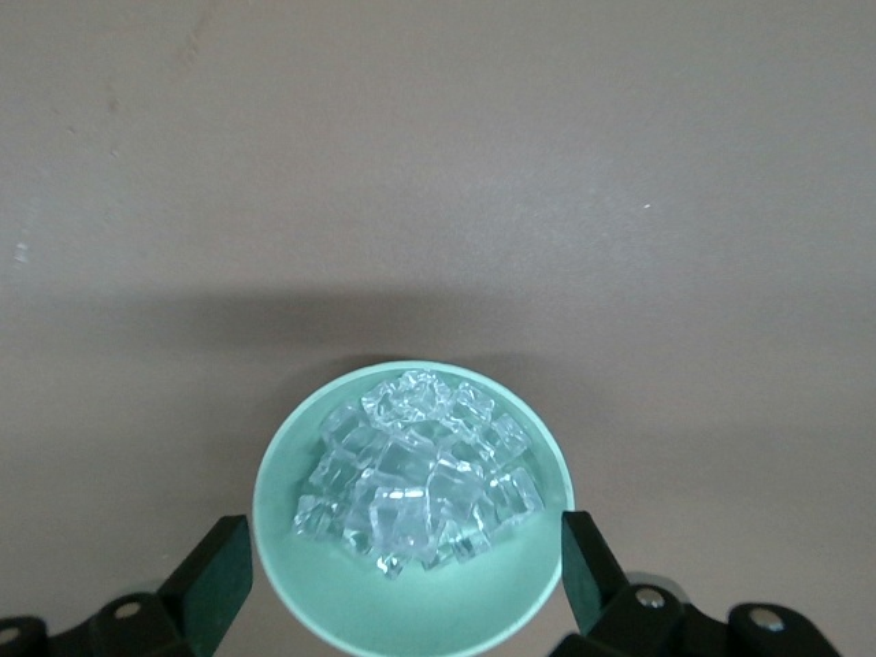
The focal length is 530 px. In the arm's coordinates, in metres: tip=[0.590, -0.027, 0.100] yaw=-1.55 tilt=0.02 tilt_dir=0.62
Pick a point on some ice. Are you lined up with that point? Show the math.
Ice: pixel (418, 472)
Going straight down, the gripper lands at: (417, 448)
Offset right in the image: about 0.000 m
Offset up in the image: about -0.011 m
Image right, in the arm's axes = (cos(yaw), sin(yaw)) = (cos(-1.55), sin(-1.55)) = (0.021, -1.000)
Image up, in the arm's axes = (-sin(yaw), cos(yaw)) = (1.000, 0.021)
Move = offset right * image right + offset up * image up = 0.000 * (0.021, -1.000) + (-0.011) * (1.000, 0.021) = (-0.011, 0.000) m
Goal = tip + move = (0.590, -0.027) + (-0.011, 0.000) = (0.579, -0.027) m
Length of the move = sqrt((-0.011)^2 + 0.000^2) = 0.011 m
Lined up (within 0.02 m)? 0.011 < 0.02, so yes
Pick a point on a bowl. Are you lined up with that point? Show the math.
Bowl: pixel (411, 608)
Going straight down, the gripper lands at: (417, 448)
Offset right in the image: about -0.005 m
Offset up in the image: about -0.074 m
Image right, in the arm's axes = (cos(yaw), sin(yaw)) = (cos(-1.55), sin(-1.55)) = (0.021, -1.000)
Image up, in the arm's axes = (-sin(yaw), cos(yaw)) = (1.000, 0.021)
Move = offset right * image right + offset up * image up = -0.005 * (0.021, -1.000) + (-0.074) * (1.000, 0.021) = (-0.074, 0.003) m
Goal = tip + move = (0.590, -0.027) + (-0.074, 0.003) = (0.516, -0.024) m
Length of the move = sqrt((-0.074)^2 + 0.003^2) = 0.074 m
Lined up (within 0.02 m)? 0.074 >= 0.02, so no
